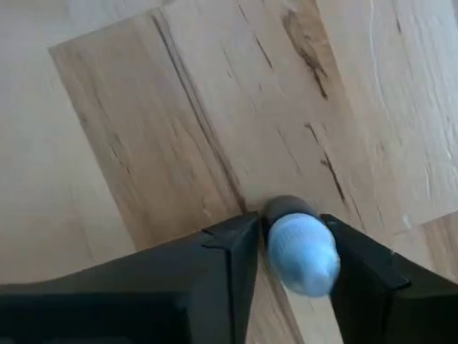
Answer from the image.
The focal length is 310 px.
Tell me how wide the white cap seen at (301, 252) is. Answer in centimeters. 1.8cm
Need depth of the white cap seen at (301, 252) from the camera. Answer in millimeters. 77mm
